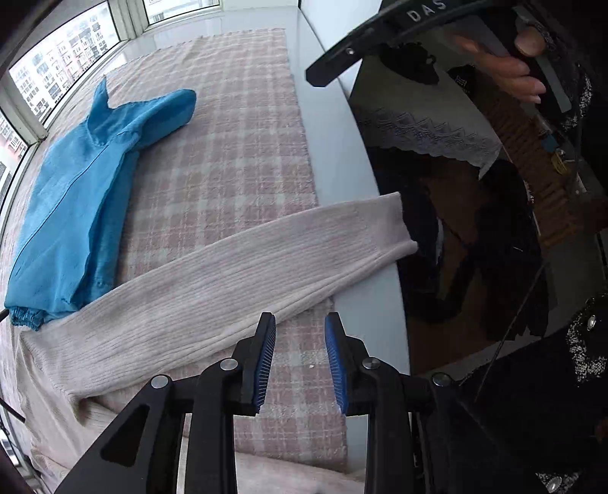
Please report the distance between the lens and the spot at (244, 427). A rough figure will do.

5 in

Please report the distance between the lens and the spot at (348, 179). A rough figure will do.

8 in

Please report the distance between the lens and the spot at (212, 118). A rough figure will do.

8 in

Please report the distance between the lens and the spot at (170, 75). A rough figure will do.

9 in

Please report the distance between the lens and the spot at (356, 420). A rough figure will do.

6 in

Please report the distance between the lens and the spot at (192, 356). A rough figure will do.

6 in

